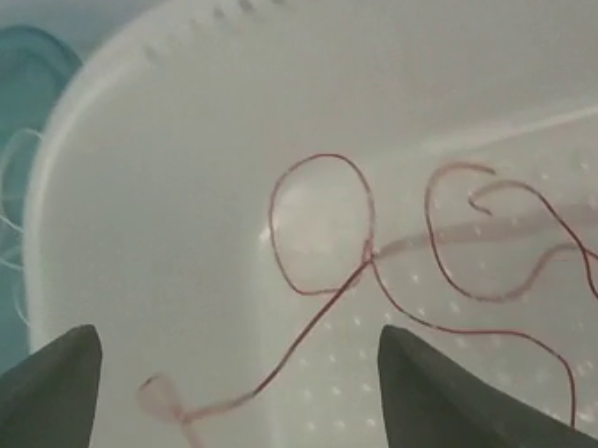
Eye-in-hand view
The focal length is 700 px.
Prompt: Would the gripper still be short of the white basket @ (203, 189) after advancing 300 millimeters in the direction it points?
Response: No

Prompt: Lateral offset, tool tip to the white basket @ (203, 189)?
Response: Left by 18 millimeters

